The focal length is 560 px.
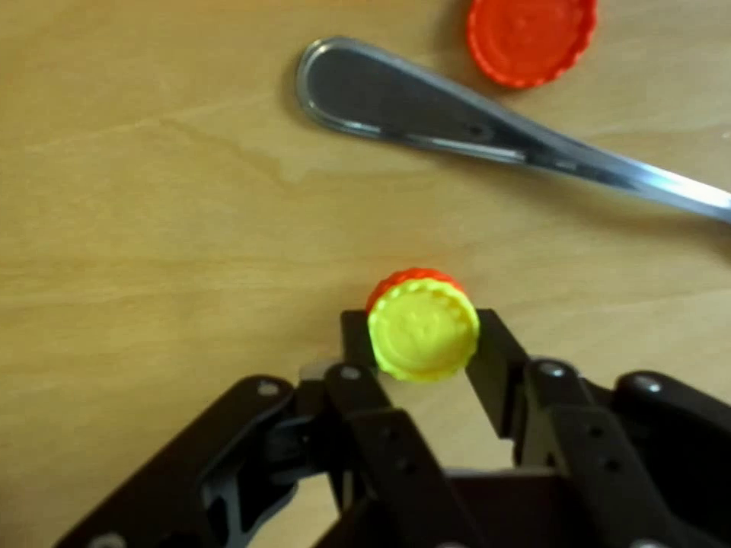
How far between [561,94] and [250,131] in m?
0.088

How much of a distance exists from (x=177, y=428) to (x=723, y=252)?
193mm

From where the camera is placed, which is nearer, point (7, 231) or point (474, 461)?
point (7, 231)

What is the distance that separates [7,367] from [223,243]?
10.2 cm

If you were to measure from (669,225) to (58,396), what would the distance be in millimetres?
218

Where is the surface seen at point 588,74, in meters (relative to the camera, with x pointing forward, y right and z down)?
(0.155, 0.059, -0.054)

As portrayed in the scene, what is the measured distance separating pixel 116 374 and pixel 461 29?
16.3 cm

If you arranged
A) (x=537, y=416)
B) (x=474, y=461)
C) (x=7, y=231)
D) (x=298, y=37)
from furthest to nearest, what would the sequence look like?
(x=474, y=461) → (x=7, y=231) → (x=298, y=37) → (x=537, y=416)

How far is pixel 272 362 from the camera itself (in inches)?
7.72

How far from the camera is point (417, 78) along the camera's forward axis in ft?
0.503

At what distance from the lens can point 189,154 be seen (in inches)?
6.53

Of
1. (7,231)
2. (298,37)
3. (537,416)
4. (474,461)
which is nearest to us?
(537,416)

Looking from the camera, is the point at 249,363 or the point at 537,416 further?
the point at 249,363

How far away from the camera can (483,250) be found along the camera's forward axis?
0.580ft

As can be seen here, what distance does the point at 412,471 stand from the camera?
0.290 ft

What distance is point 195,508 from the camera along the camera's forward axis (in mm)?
85

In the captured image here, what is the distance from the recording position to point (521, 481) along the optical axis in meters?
0.097

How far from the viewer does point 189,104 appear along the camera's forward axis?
0.524 ft

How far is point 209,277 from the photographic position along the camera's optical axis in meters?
0.183

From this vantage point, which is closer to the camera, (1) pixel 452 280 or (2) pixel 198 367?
(1) pixel 452 280

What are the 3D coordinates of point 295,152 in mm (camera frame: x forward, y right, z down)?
(165, -21, -36)

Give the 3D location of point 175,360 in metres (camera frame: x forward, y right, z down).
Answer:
(0.197, -0.069, 0.031)

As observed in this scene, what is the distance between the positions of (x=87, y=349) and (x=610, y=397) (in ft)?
0.556
